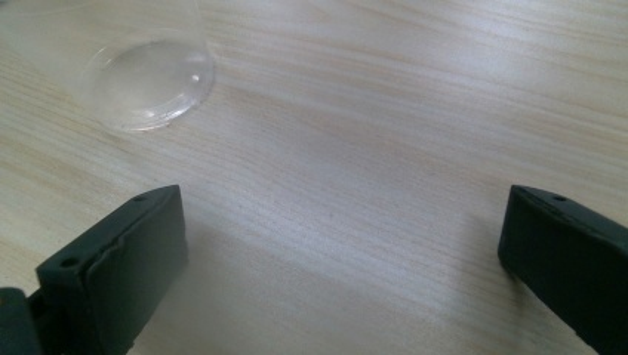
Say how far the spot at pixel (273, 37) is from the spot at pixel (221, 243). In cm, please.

About 9.5 cm

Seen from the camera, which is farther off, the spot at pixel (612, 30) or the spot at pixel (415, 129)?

The spot at pixel (612, 30)

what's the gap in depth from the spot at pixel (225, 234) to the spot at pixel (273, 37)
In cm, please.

About 4.0 cm

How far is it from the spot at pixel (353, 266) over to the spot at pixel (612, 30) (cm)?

About 16.6 cm

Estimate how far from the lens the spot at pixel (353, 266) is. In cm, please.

About 10.1 cm

